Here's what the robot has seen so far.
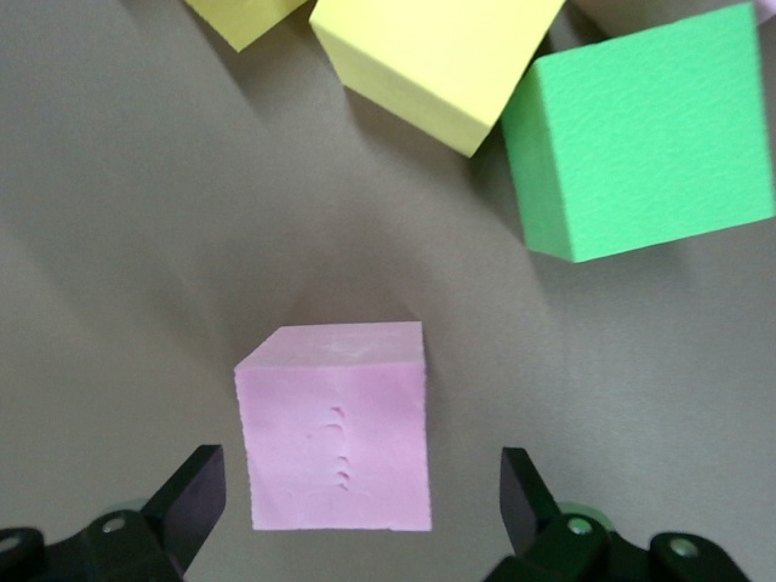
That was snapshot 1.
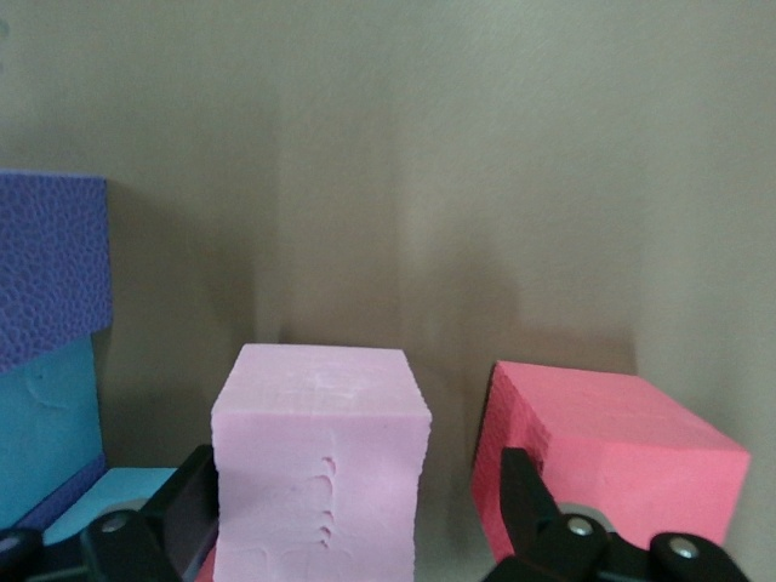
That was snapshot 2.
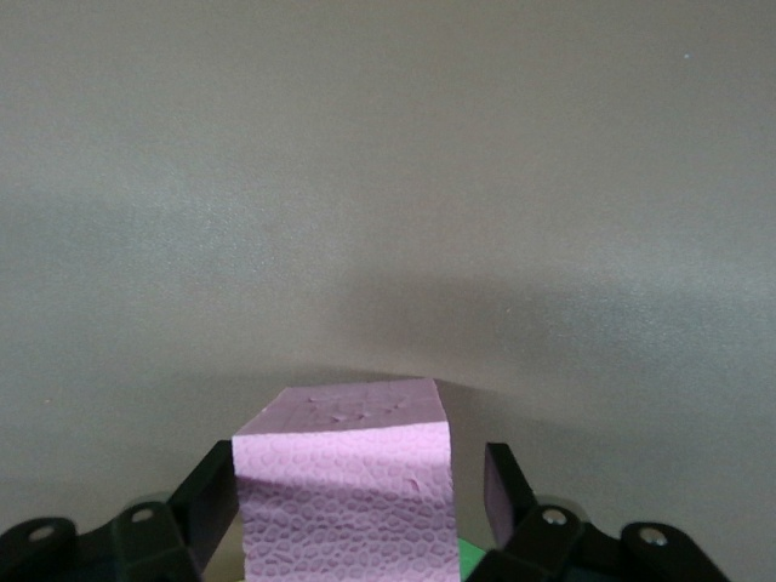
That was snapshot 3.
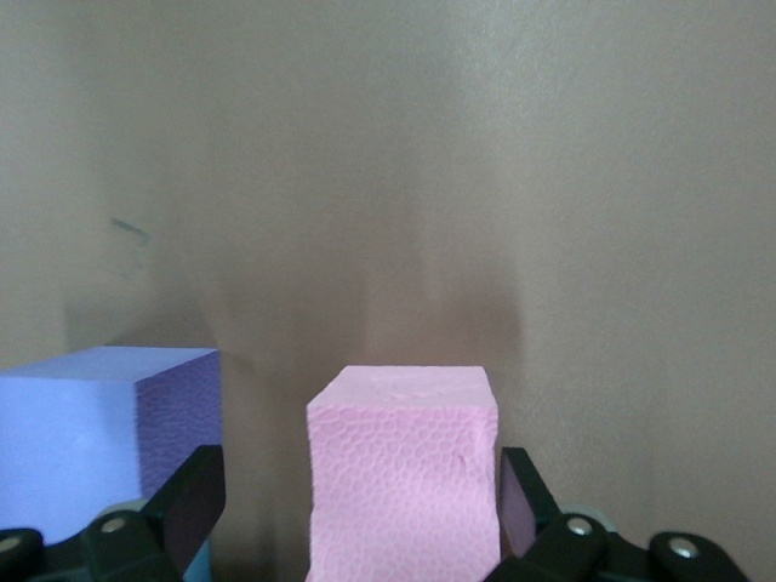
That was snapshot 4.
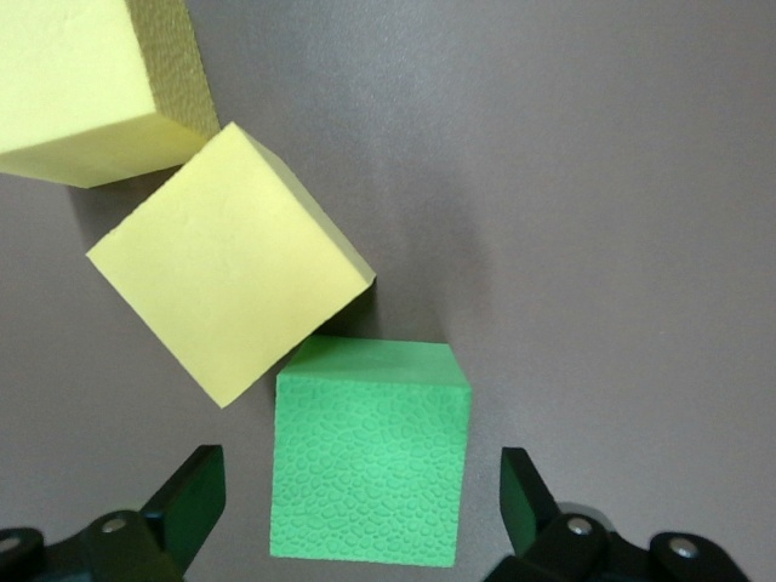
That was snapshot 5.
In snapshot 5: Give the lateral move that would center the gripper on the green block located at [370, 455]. right by 0.4 cm
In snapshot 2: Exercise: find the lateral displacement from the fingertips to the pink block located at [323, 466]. left by 0.9 cm
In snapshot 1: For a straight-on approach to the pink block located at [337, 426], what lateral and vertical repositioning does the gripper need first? left by 0.7 cm; up by 2.0 cm
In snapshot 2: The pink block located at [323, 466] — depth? 13.0 cm
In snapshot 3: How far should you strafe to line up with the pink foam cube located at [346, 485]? left by 0.2 cm
